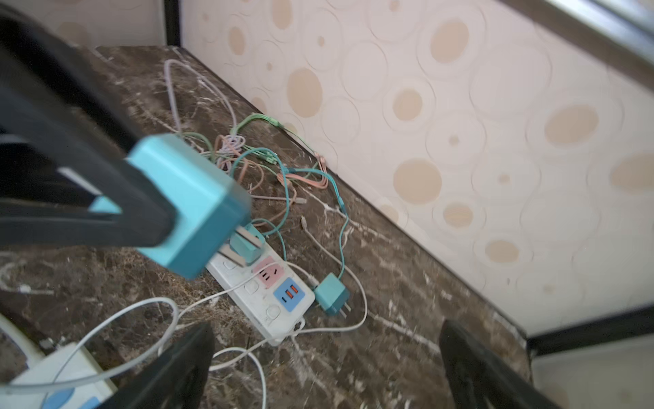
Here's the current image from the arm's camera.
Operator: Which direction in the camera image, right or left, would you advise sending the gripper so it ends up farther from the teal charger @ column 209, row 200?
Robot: right
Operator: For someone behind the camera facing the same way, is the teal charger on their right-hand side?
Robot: no
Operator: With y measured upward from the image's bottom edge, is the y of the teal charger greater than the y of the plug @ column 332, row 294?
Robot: yes
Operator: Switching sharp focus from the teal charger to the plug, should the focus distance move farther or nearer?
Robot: farther
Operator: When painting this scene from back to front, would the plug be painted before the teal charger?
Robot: yes
